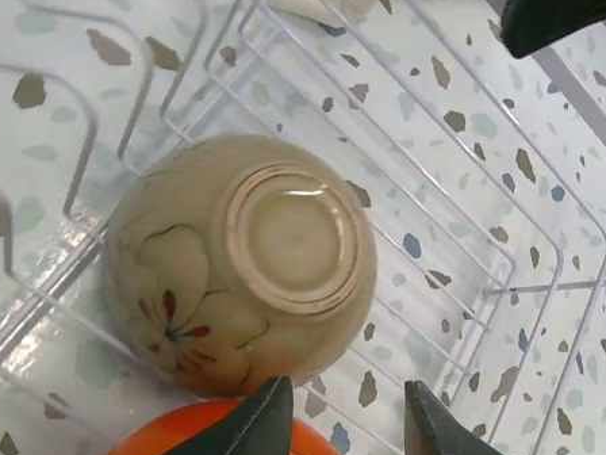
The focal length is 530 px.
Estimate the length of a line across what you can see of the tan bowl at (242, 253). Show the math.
Physical span: about 9.8 cm
Edges: (107, 292), (371, 235)
Apparent span = sqrt((371 - 107)^2 + (292 - 235)^2) = 270 px
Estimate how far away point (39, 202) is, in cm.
21.9
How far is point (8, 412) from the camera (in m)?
0.20
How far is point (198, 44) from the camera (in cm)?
26.3
